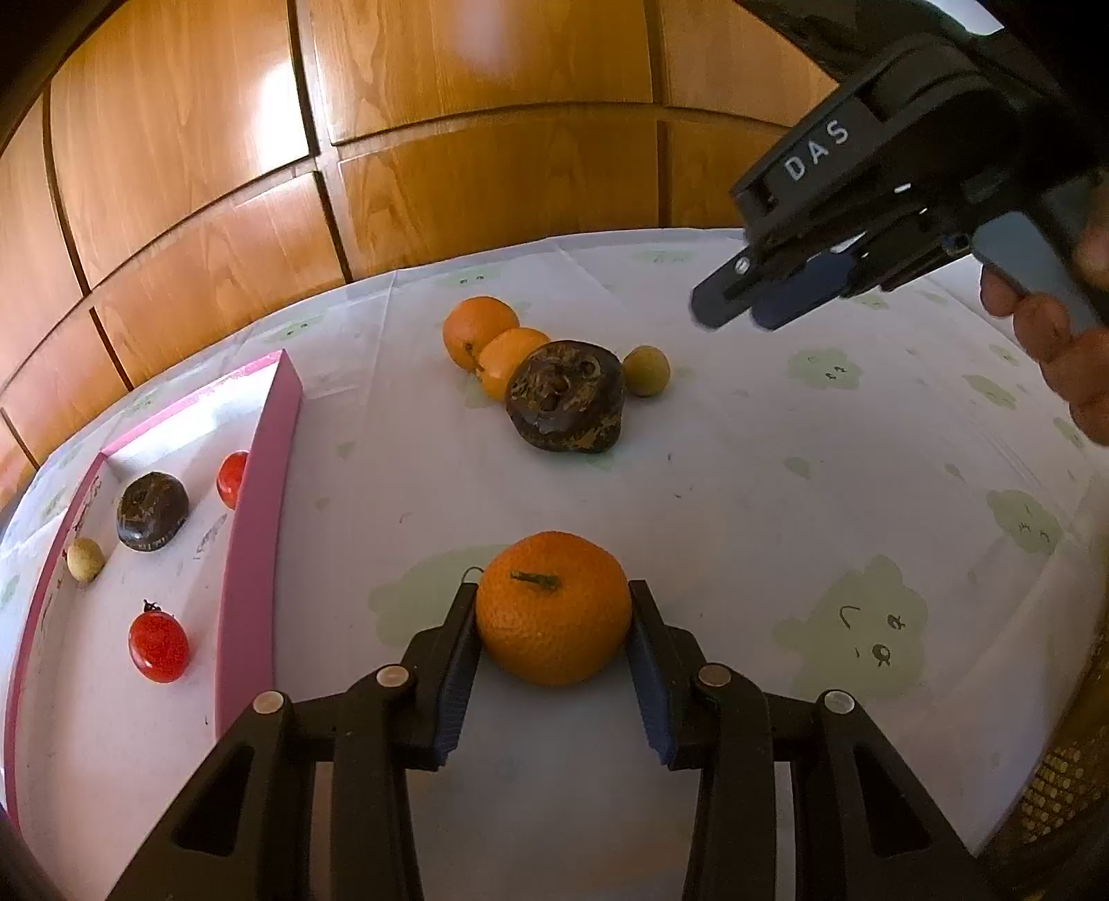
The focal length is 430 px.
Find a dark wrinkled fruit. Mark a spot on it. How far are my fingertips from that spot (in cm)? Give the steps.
Where the fingertips would meet: at (550, 592), depth ≈ 13.1 cm
Dark wrinkled fruit: at (565, 399), depth ≈ 16.3 cm
Ahead = object depth - fingertip depth = 16.3 - 13.1 = 3.2 cm
Right of the fingertips ≈ 0.6 cm
Down from the fingertips ≈ -6.7 cm
Distance = √(ahead² + right² + down²) = √(3.2² + 0.6² + (-6.7)²) = 7.4 cm
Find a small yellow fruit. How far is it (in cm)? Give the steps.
Pixel: (647, 371)
Opposite edges: (641, 346), (652, 397)
Size in pixels = √((652 - 641)² + (397 - 346)²) = 52 px
Actual size ≈ 2.5 cm
Distance = focal length × actual size / size in pixels = 430 × 2.5 / 52 = 20.7 cm
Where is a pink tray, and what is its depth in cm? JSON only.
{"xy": [254, 555], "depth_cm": 12.2}
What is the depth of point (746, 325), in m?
0.26
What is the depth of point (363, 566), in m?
0.14
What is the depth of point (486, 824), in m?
0.08
